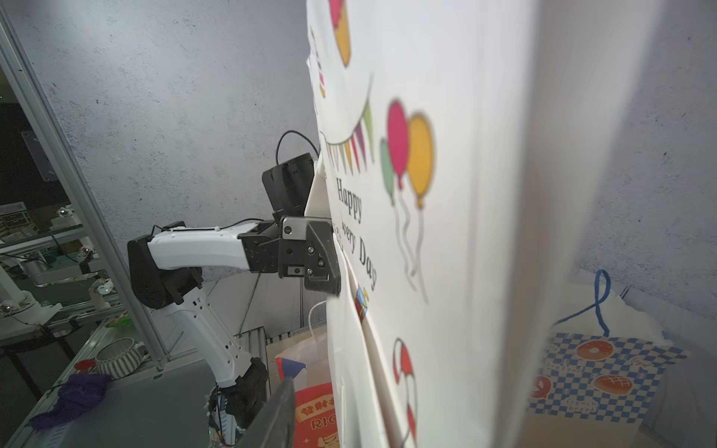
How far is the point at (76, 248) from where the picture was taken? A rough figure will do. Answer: 26 in
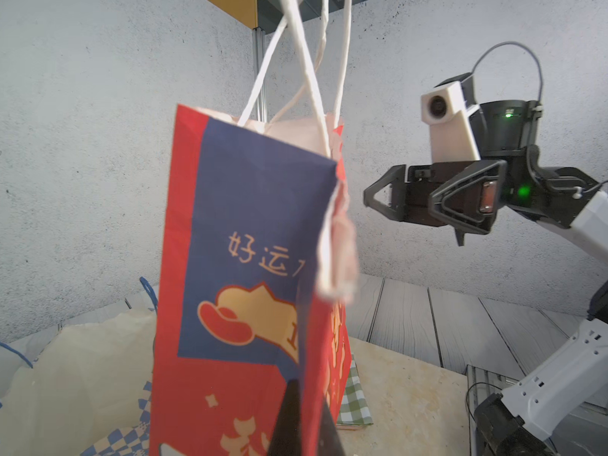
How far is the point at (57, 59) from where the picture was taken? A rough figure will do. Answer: 18 in
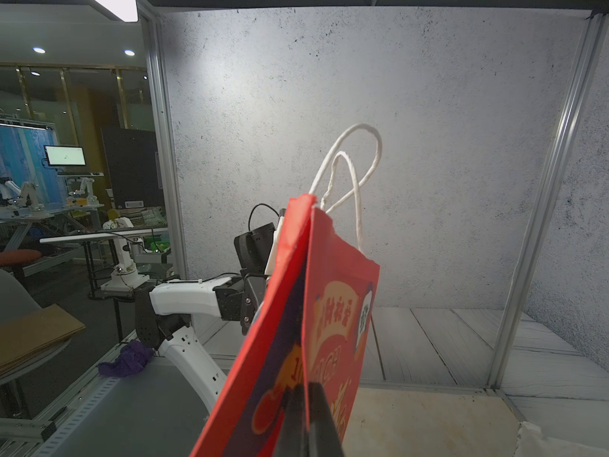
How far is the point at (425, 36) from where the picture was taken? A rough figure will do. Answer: 23 in
